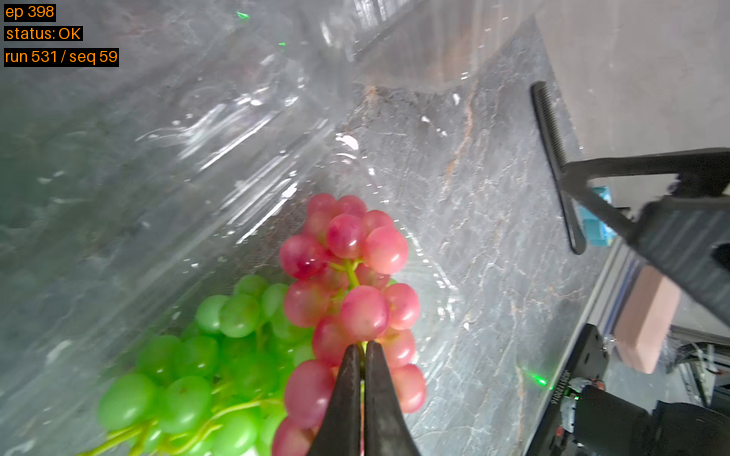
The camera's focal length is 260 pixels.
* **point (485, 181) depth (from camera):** 10 inches.
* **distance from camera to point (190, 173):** 6 inches.
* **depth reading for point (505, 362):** 11 inches.
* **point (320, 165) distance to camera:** 7 inches.
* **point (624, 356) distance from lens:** 15 inches.
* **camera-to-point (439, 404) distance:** 9 inches.
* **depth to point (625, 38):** 13 inches.
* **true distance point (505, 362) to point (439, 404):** 4 inches.
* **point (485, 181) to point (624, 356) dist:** 14 inches.
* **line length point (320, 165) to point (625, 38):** 17 inches.
